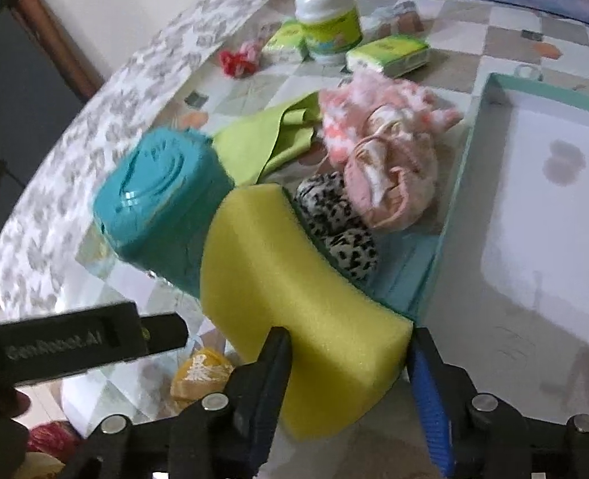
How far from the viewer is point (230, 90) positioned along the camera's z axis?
363mm

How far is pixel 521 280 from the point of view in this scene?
17.2 centimetres

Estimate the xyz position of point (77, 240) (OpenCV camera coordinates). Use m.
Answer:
(-0.246, 0.000, 0.340)

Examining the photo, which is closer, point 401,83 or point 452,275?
point 452,275

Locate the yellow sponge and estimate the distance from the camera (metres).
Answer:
(293,293), 0.122 metres

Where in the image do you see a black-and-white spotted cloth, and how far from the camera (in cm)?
[339, 221], 18.0 cm

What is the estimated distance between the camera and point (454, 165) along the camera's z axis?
0.744 feet

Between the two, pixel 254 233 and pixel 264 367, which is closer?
pixel 264 367

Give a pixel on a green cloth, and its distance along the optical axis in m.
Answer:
(254,144), 0.287 m

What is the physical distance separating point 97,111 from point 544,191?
0.617 metres

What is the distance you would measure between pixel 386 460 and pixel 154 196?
0.188m

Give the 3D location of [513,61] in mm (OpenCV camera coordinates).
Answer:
(204, -175, 256)

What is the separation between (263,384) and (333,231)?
0.105 m

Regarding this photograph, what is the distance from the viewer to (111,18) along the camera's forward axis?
2.816 feet

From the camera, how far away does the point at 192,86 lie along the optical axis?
1.205 ft

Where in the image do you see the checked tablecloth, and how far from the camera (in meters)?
(458, 82), 0.265 meters

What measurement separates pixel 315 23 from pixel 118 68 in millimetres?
1178

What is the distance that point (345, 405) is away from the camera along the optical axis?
0.377 ft

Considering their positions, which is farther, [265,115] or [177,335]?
[265,115]

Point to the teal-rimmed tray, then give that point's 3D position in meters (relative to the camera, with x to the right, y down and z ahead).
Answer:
(458, 190), at (0.096, -0.029, 0.188)

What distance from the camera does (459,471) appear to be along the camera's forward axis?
5.7cm

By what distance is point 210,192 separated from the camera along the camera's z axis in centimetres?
19.0
